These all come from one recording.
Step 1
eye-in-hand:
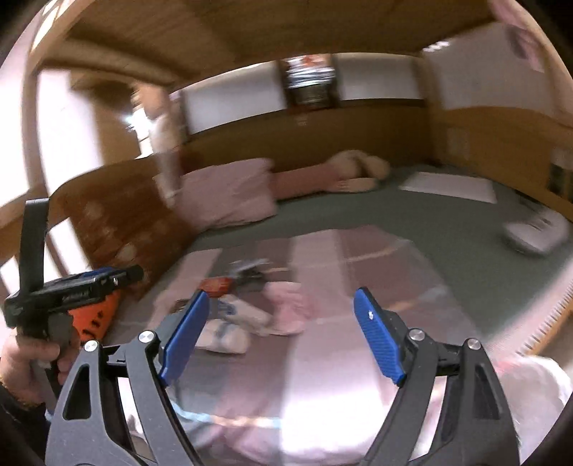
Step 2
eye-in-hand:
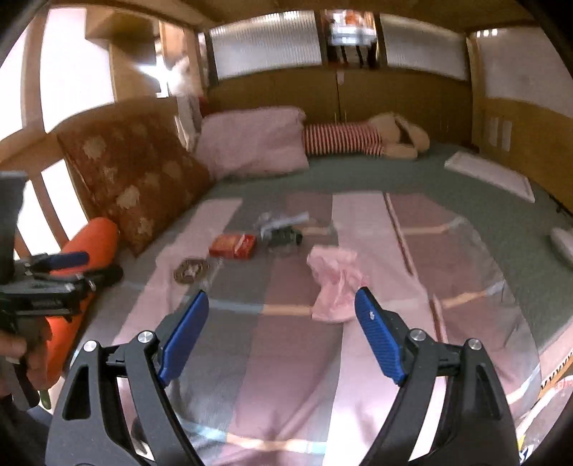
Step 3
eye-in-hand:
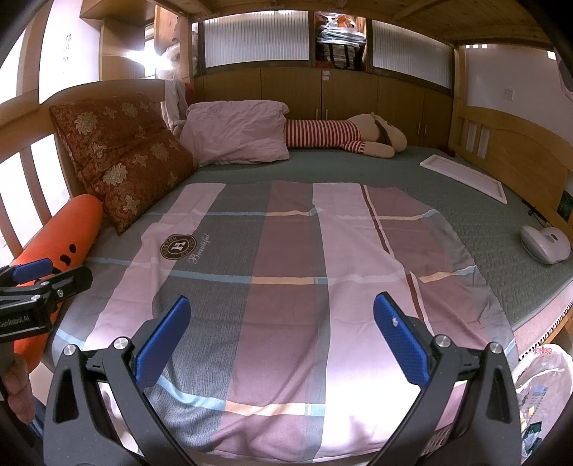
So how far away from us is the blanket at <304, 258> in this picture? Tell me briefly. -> 15.4 inches or so.
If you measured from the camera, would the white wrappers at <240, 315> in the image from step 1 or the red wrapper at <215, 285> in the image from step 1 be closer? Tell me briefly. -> The white wrappers.
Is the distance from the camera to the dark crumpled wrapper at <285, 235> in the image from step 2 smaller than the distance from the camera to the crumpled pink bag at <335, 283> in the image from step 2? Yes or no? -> No
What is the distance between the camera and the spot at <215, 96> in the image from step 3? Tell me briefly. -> 46.4 inches from the camera.
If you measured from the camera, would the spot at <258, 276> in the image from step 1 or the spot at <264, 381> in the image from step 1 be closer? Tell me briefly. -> Should be the spot at <264, 381> in the image from step 1.
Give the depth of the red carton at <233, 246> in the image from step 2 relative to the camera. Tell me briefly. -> The depth is 17.4 inches.
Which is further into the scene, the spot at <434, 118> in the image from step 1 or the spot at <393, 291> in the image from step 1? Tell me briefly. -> The spot at <434, 118> in the image from step 1 sits farther back.
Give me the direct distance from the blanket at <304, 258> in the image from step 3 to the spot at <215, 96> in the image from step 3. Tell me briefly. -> Estimated: 51.4 inches.
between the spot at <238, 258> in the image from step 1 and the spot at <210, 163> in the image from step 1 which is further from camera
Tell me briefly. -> The spot at <210, 163> in the image from step 1 lies farther out.
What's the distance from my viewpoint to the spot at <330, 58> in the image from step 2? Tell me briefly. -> Around 42.6 inches.
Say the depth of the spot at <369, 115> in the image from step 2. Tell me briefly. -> Maybe 45.6 inches.
